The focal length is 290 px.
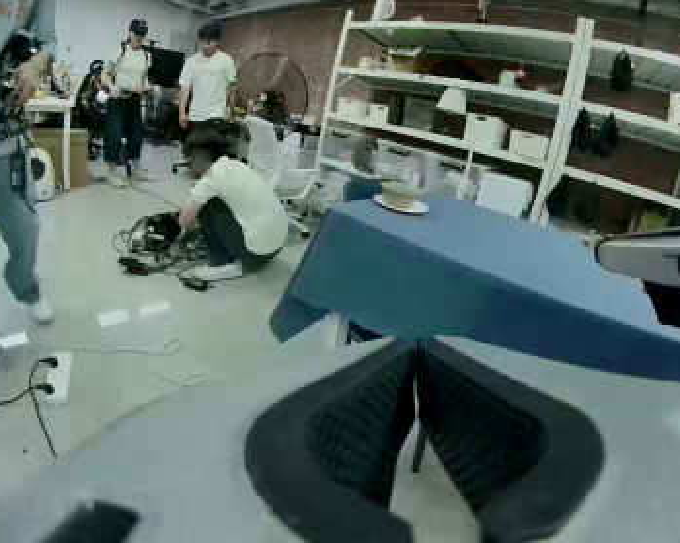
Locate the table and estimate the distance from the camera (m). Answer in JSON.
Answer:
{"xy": [472, 265], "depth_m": 0.508}

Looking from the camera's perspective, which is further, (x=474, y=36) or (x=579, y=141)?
(x=474, y=36)

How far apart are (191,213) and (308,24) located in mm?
3324

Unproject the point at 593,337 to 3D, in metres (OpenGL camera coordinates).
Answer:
(0.421, -0.142, -0.400)

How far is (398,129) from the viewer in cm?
202.7

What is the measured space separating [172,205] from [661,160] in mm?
4152

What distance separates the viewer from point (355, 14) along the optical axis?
2641mm

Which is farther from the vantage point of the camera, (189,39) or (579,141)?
(189,39)

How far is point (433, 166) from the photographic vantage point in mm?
1845

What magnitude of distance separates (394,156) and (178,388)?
1.884 meters

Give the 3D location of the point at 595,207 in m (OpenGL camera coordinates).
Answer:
(1.485, 0.305, -1.288)

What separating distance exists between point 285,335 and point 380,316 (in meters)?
0.304

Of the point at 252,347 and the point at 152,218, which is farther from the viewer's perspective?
the point at 152,218

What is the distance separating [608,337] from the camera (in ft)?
1.259

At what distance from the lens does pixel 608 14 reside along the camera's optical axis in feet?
3.592

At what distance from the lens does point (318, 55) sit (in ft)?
10.288

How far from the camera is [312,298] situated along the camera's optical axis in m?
0.717

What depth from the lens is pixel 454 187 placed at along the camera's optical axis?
1.839m
